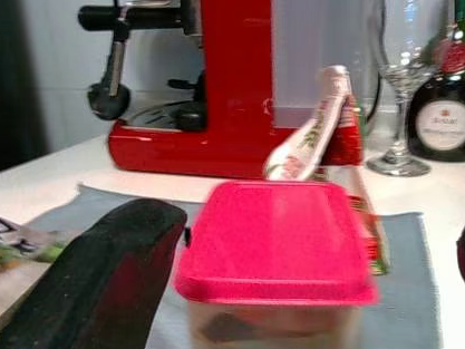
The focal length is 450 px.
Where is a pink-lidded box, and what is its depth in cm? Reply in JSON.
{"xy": [273, 277], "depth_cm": 12.8}
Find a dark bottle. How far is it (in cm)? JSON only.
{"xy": [449, 109], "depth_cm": 46.1}
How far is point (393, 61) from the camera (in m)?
0.44
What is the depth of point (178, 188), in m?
0.41
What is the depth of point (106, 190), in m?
0.40
